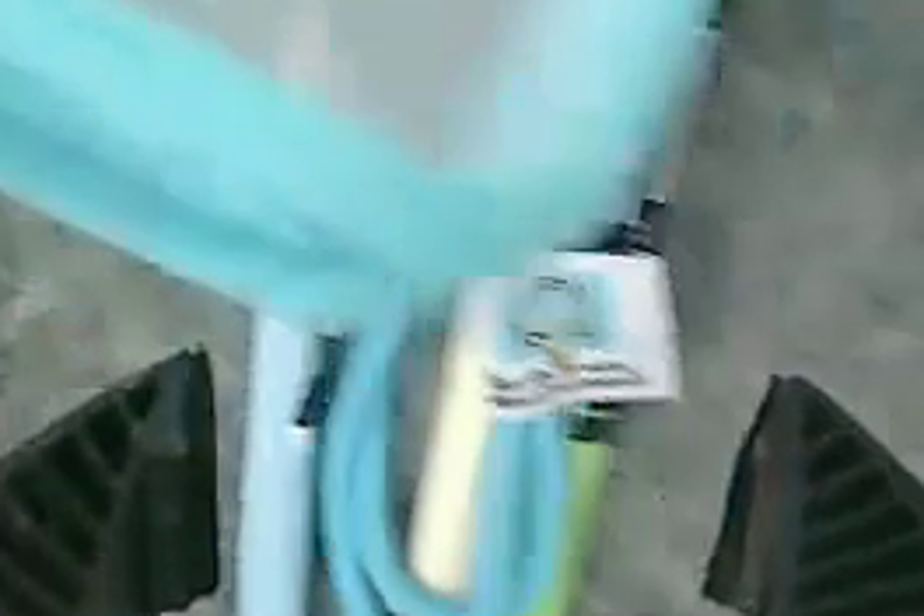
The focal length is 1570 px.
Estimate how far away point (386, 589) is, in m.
0.260
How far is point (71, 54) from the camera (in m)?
0.154
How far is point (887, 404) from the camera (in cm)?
26.3
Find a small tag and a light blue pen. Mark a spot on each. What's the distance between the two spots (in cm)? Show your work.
Small tag: pixel (582, 330), depth ≈ 24.8 cm
Light blue pen: pixel (278, 418), depth ≈ 25.2 cm
Offset in the image plane ≈ 5.0 cm
Depth offset = 25.2 - 24.8 = 0.4 cm
Total distance = sqrt(offset in the image plane^2 + depth offset^2) = sqrt(5.0^2 + 0.4^2) = 5.0 cm
